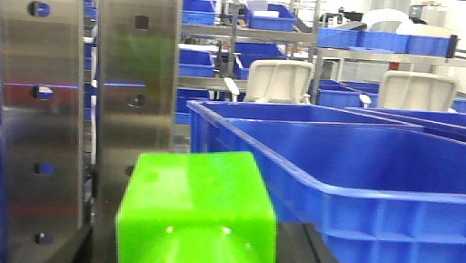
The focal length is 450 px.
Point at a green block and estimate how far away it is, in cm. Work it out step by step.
Pixel: (195, 201)
Opposite edges: (118, 257), (275, 257)
Size in pixels = 275 - 118 = 157 px
Physical size ≈ 3.2 cm
Depth = focal length * physical size / size in pixels = 450 * 3.2 / 157 = 9.2 cm
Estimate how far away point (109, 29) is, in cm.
25.2
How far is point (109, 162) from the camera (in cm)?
26.9
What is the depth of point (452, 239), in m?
0.28
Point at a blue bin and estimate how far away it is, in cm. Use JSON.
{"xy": [345, 201], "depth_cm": 27.3}
